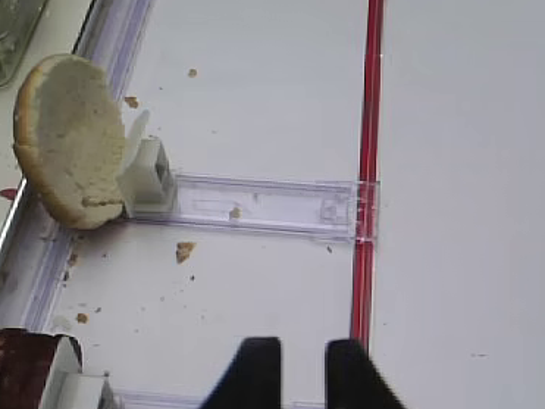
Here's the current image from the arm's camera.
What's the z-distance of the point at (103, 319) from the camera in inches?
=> 14.6 inches
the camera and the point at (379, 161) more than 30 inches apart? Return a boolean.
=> false
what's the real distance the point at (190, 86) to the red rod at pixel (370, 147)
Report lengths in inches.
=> 4.9 inches
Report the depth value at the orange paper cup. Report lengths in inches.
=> can't see any orange paper cup
